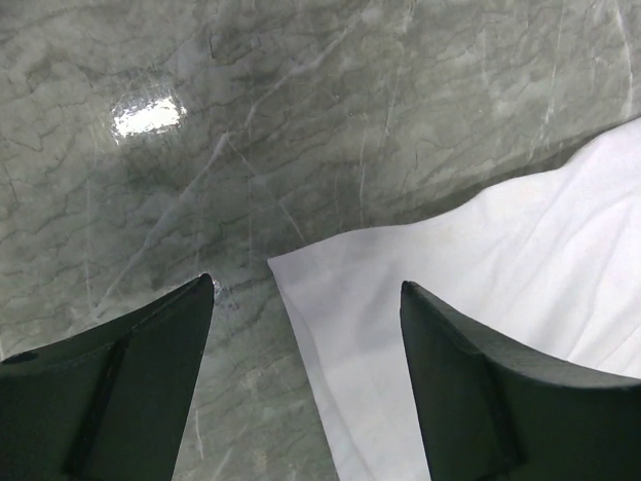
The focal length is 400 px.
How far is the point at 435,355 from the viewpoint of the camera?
10.6 centimetres

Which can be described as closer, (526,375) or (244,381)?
(526,375)

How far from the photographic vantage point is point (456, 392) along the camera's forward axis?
8.9 centimetres

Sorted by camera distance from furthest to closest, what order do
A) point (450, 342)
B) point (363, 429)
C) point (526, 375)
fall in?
point (363, 429), point (450, 342), point (526, 375)

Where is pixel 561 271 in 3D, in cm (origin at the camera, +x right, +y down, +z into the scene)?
(13.1, 1.7, 21.6)

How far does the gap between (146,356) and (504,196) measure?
160 millimetres

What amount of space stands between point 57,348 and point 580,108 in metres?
0.224

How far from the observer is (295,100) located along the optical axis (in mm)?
156

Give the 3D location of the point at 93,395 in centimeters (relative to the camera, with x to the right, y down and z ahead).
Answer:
(-4.2, 2.9, 7.5)

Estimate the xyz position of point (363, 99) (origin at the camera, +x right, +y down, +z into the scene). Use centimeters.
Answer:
(1.7, -5.7, 16.2)

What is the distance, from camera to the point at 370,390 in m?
0.213

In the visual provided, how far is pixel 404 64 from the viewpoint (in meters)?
0.162

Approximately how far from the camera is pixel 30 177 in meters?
0.143

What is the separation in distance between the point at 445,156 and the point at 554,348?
0.143m

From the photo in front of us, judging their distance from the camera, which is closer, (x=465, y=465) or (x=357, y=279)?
(x=465, y=465)

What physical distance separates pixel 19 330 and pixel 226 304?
0.082 m

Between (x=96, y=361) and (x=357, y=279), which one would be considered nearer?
(x=96, y=361)

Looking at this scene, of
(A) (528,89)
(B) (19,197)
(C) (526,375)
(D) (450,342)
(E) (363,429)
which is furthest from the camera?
(E) (363,429)

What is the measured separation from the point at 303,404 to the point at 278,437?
0.075 ft

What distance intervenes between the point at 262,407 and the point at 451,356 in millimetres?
135

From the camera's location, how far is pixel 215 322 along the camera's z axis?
0.179 meters

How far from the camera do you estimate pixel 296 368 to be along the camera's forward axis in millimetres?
197

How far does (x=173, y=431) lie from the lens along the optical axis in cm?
11.3
